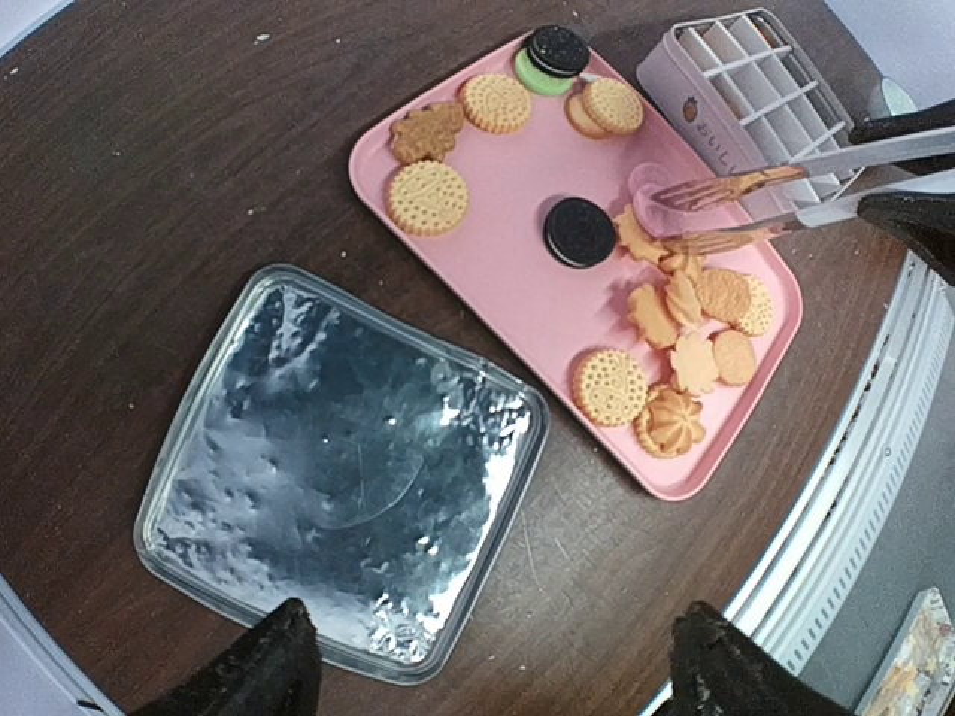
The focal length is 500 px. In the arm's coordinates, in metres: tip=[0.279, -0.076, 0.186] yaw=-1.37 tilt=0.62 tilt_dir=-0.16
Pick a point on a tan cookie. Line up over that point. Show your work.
Tan cookie: pixel (496, 100)
Going straight down, the gripper lands at: (415, 518)
Error right in the image ~ 0.041 m
Error up in the image ~ 0.260 m
Image right, in the arm's axes = (cos(yaw), sin(yaw)) = (cos(-1.37), sin(-1.37)) = (0.199, -0.980)
Image up, in the arm's axes = (-sin(yaw), cos(yaw)) = (0.980, 0.199)
Move = error right * image right + error up * image up = 0.041 * (0.199, -0.980) + 0.260 * (0.980, 0.199) = (0.263, 0.012) m
Goal = tip + move = (0.279, -0.076) + (0.263, 0.012) = (0.542, -0.064) m
Length of the move = sqrt(0.263**2 + 0.012**2) = 0.263 m
Already lined up (within 0.02 m)? 0.263 >= 0.02, so no
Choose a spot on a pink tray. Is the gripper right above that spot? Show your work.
Pink tray: pixel (555, 312)
Going straight down, the gripper lands at: (415, 518)
Error right in the image ~ 0.082 m
Error up in the image ~ 0.120 m
Image right, in the arm's axes = (cos(yaw), sin(yaw)) = (cos(-1.37), sin(-1.37)) = (0.199, -0.980)
Image up, in the arm's axes = (-sin(yaw), cos(yaw)) = (0.980, 0.199)
Move = error right * image right + error up * image up = 0.082 * (0.199, -0.980) + 0.120 * (0.980, 0.199) = (0.134, -0.056) m
Goal = tip + move = (0.279, -0.076) + (0.134, -0.056) = (0.413, -0.132) m
Length of the move = sqrt(0.134**2 + (-0.056)**2) = 0.145 m
Lined up (within 0.02 m)? 0.145 >= 0.02, so no
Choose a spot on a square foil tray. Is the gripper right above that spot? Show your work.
Square foil tray: pixel (346, 463)
Going straight down, the gripper lands at: (415, 518)
Error right in the image ~ -0.038 m
Error up in the image ~ 0.030 m
Image right, in the arm's axes = (cos(yaw), sin(yaw)) = (cos(-1.37), sin(-1.37)) = (0.199, -0.980)
Image up, in the arm's axes = (-sin(yaw), cos(yaw)) = (0.980, 0.199)
Move = error right * image right + error up * image up = -0.038 * (0.199, -0.980) + 0.030 * (0.980, 0.199) = (0.022, 0.043) m
Goal = tip + move = (0.279, -0.076) + (0.022, 0.043) = (0.301, -0.033) m
Length of the move = sqrt(0.022**2 + 0.043**2) = 0.048 m
Lined up (within 0.02 m)? 0.048 >= 0.02, so no
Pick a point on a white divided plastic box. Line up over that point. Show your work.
White divided plastic box: pixel (731, 78)
Going straight down, the gripper lands at: (415, 518)
Error right in the image ~ 0.239 m
Error up in the image ~ 0.332 m
Image right, in the arm's axes = (cos(yaw), sin(yaw)) = (cos(-1.37), sin(-1.37)) = (0.199, -0.980)
Image up, in the arm's axes = (-sin(yaw), cos(yaw)) = (0.980, 0.199)
Move = error right * image right + error up * image up = 0.239 * (0.199, -0.980) + 0.332 * (0.980, 0.199) = (0.373, -0.168) m
Goal = tip + move = (0.279, -0.076) + (0.373, -0.168) = (0.652, -0.244) m
Length of the move = sqrt(0.373**2 + (-0.168)**2) = 0.409 m
Already lined up (within 0.02 m)? 0.409 >= 0.02, so no
